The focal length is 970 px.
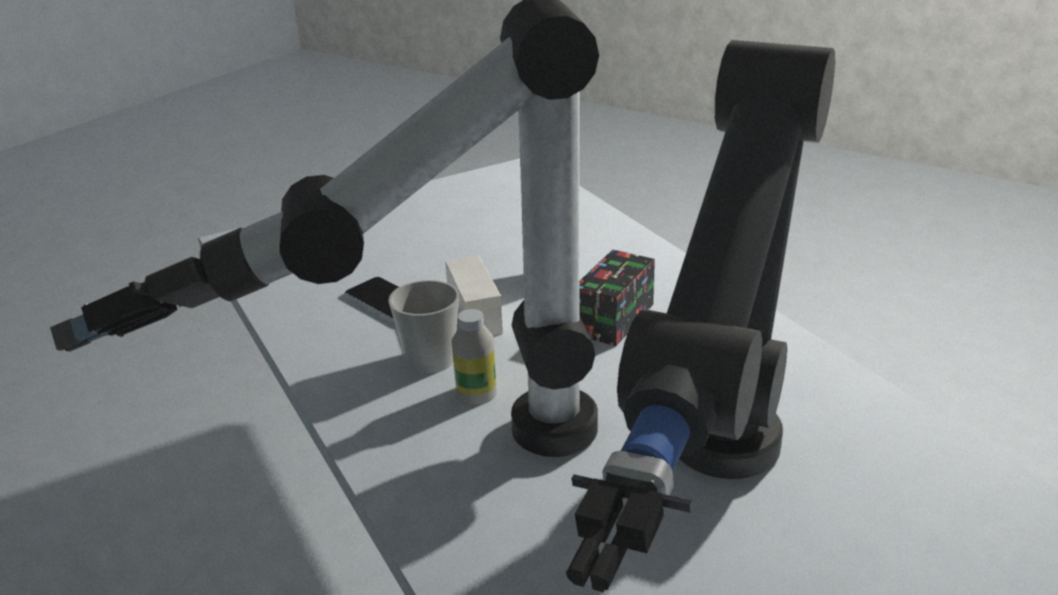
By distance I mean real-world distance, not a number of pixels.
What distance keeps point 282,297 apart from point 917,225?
226.5 cm

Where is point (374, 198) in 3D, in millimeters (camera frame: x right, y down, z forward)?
(-144, -92, 904)

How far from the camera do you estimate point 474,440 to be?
3.733ft

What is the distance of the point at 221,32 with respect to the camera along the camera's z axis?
463.6cm

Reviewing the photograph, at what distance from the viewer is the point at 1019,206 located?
3132 millimetres

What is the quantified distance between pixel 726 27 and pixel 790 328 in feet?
8.507

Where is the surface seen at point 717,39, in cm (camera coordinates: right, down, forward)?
(72.3, -98.8, 369.7)

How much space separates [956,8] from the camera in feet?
10.393

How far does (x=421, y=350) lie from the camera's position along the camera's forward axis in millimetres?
1237

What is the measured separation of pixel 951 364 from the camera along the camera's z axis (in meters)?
2.380

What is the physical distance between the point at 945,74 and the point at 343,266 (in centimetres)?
294.0

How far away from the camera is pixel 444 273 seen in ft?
4.904

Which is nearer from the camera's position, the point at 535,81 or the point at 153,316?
the point at 535,81

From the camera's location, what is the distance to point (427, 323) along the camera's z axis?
1.210 metres

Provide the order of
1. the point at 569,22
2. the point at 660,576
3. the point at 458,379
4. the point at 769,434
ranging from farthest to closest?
the point at 458,379
the point at 769,434
the point at 660,576
the point at 569,22

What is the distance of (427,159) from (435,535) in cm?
39.1

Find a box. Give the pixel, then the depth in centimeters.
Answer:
[476, 290], 132.1 centimeters

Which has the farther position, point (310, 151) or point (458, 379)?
point (310, 151)
